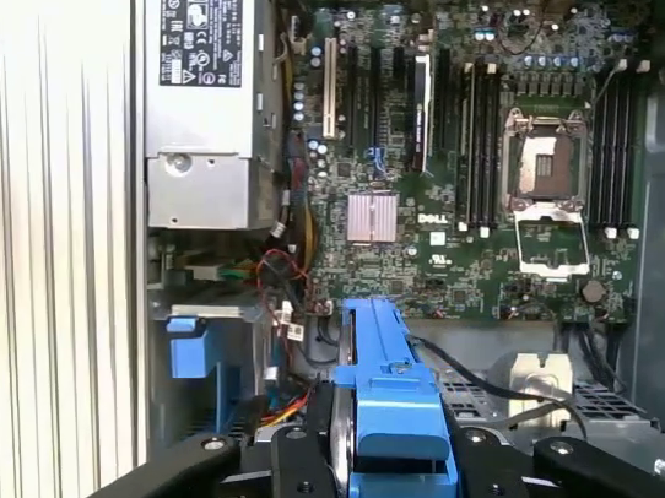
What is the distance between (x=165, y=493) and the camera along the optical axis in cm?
8.2

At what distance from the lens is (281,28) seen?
0.40 metres

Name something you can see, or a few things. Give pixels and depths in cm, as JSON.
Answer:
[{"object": "motherboard", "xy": [459, 178], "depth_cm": 44.0}]

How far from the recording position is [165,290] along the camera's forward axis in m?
0.33

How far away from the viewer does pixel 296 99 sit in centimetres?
43.7

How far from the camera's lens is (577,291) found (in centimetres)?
44.9

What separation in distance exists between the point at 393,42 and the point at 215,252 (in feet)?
0.81

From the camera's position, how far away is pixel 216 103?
296 mm

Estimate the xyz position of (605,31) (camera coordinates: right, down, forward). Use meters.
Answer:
(0.248, -0.198, 0.431)

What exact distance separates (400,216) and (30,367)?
0.31 metres

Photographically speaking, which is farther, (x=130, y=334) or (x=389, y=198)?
(x=389, y=198)

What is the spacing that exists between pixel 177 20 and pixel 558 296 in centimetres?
39.2

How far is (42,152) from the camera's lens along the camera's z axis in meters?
0.30

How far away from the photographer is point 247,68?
0.967 feet

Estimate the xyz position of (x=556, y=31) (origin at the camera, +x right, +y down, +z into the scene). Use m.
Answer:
(0.203, -0.197, 0.430)

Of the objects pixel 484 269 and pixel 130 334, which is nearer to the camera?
pixel 130 334

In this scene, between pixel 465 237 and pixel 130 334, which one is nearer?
pixel 130 334

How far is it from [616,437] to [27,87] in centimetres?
48.7
